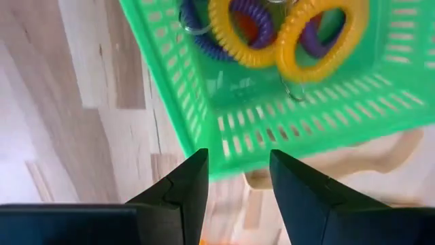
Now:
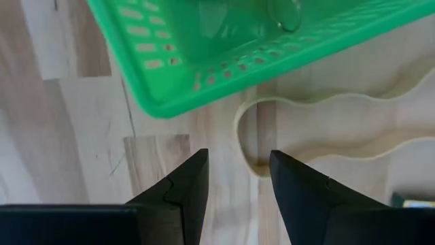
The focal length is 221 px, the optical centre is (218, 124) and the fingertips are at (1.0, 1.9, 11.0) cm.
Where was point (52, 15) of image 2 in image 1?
[96, 57]
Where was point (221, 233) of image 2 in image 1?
[217, 217]
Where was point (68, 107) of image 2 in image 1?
[105, 131]
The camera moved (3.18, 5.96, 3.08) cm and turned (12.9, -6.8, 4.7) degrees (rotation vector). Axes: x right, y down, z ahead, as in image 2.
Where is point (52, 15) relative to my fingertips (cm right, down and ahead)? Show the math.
Match in image 1: (96, 57)
Lens distortion: small
Without the rotation = (96, 57) rotated by (-12.9, 6.8, -4.7) degrees = (129, 119)
Disparity in y = 119 - 15 = 104 px
Pixels from centre = 119 - 124 = -5 px
Depth = (focal length · move down - pixels from centre · move ahead) / disparity = (221 · 5.96 - (-5) · 3.08) / 104 = (1317.16 - (-15.4)) / 104 = 1332.56 / 104 = 12.8 cm
Right of the camera ≈ -9.8 cm
Down from the camera ≈ -6.4 cm
Offset = (right, down, depth) - fingertips = (-9.8, -6.4, 12.8) - (1.0, 1.9, 11.0) = (-10.8, -8.3, 1.8) cm
Would closing now pinch that exact spot? no
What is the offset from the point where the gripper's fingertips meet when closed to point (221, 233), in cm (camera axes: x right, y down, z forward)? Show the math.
Match in image 1: (217, 217)
Lens distortion: small
Without the rotation = (217, 217) rotated by (-12.9, 6.8, -4.7) degrees = (256, 283)
Disparity in y = 283 - 233 = 50 px
Pixels from centre = 283 - 124 = 159 px
Depth = (focal length · move down - pixels from centre · move ahead) / disparity = (221 · 5.96 - 159 · 3.08) / 50 = (1317.16 - 489.72) / 50 = 827.44 / 50 = 16.5 cm
Right of the camera = (x - centre x) · depth / focal length = (221 - 218) · 16.5 / 221 = 0.2 cm
Down from the camera = (y - centre y) · depth / focal length = (233 - 124) · 16.5 / 221 = 8.1 cm
Offset = (right, down, depth) - fingertips = (0.2, 8.1, 16.5) - (1.0, 1.9, 11.0) = (-0.8, 6.2, 5.5) cm
Would closing now pinch that exact spot? no
